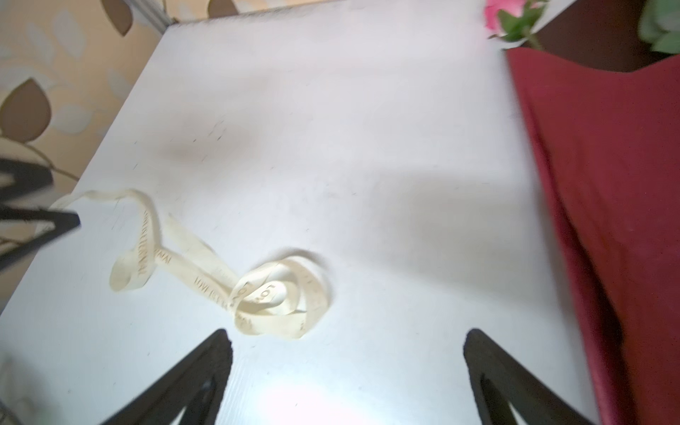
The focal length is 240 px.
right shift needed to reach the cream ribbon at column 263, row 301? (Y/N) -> N
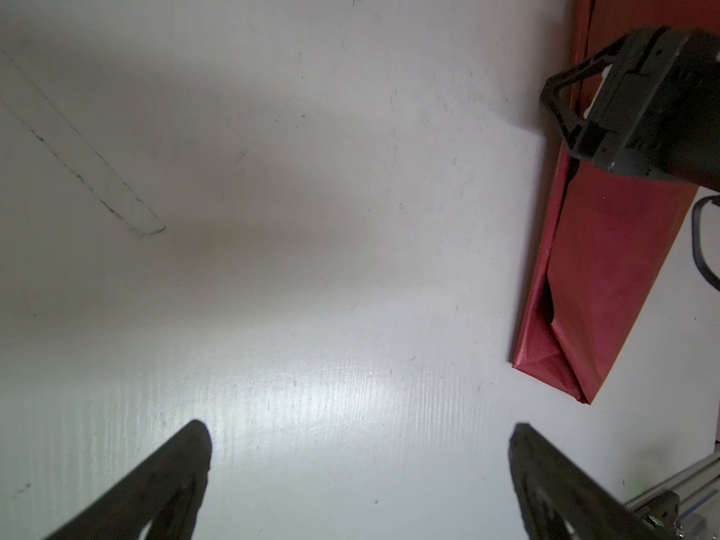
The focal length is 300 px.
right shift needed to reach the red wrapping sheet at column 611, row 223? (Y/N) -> Y
